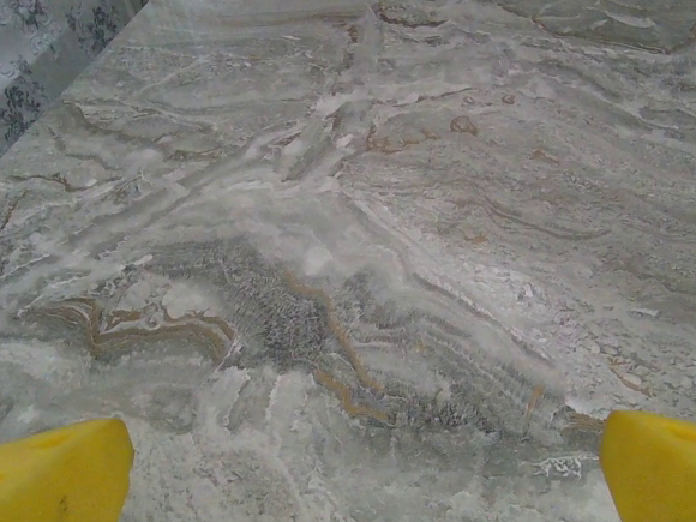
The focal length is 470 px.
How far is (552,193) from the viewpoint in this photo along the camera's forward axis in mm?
207

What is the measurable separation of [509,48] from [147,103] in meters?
0.22

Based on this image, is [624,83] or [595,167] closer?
[595,167]

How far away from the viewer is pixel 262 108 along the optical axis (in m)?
0.26

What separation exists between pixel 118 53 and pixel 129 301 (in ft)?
0.67

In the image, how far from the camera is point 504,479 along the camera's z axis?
13.8cm

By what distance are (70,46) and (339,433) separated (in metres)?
0.37

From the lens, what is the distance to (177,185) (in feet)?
0.74

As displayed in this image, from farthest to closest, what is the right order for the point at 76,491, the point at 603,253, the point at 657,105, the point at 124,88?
the point at 124,88, the point at 657,105, the point at 603,253, the point at 76,491

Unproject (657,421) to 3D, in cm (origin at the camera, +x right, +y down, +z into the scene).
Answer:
(5.4, 2.8, 8.0)

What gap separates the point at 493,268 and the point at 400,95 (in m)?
0.12

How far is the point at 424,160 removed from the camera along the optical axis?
0.741 ft

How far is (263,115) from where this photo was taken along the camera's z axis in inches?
10.05

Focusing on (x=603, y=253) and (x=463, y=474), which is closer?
(x=463, y=474)

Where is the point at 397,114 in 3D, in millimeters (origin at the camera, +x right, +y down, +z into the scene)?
(26, -77, 249)

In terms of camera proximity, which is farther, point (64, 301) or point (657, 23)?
point (657, 23)

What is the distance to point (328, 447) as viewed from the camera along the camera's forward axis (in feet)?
0.48

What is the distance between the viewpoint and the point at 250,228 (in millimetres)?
206

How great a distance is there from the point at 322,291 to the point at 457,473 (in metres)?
0.08

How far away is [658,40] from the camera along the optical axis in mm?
278

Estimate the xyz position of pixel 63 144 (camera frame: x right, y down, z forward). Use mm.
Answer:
(-152, -62, 252)

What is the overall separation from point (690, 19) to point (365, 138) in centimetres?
23.0

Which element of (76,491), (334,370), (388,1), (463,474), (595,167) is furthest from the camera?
(388,1)
